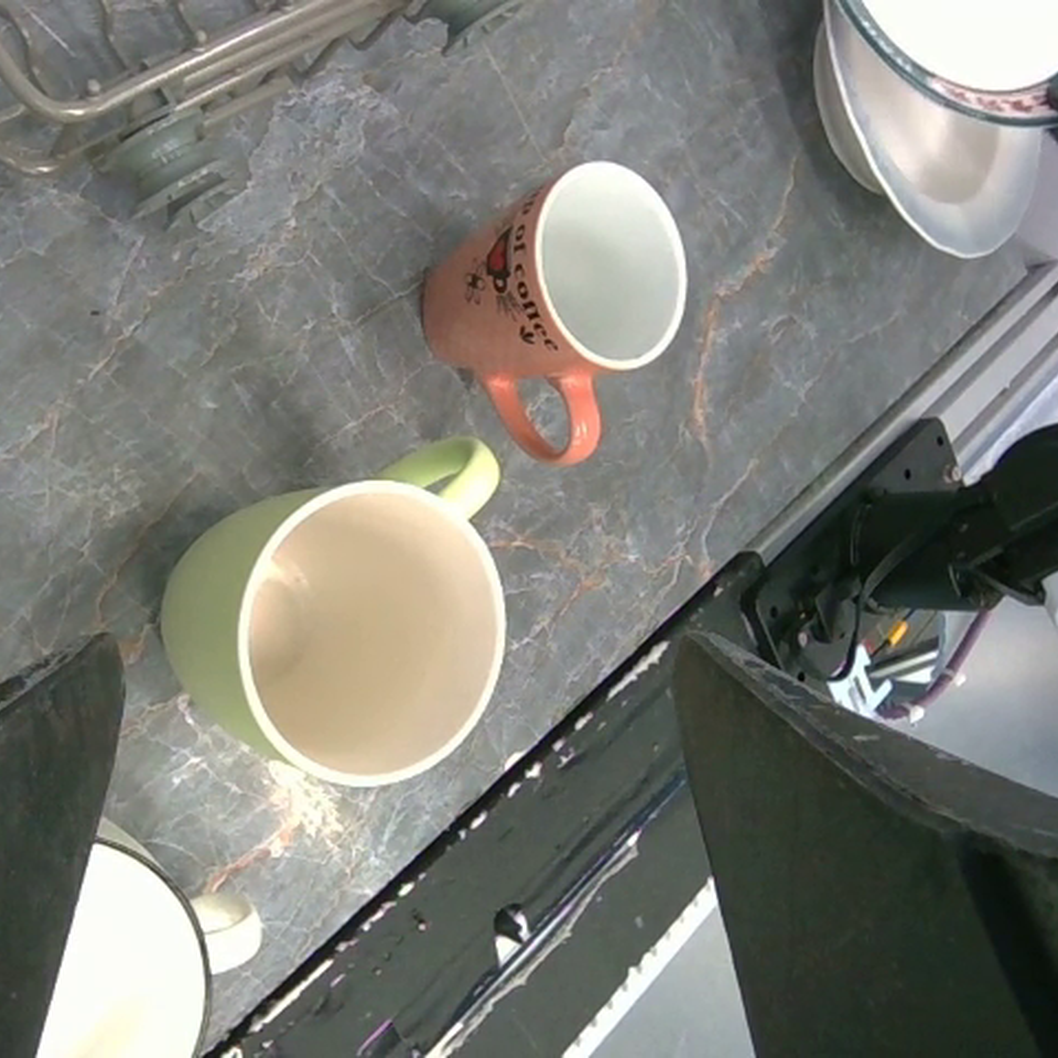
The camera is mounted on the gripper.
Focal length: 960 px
**To turn away from the light-green mug at (x=333, y=605), should the wrist camera pan right or left?**
right

**Sweeping across the image from its right edge, which of the light-green mug at (x=333, y=605) or the salmon-pink mug at (x=521, y=276) would the gripper draw level with first?**
the salmon-pink mug

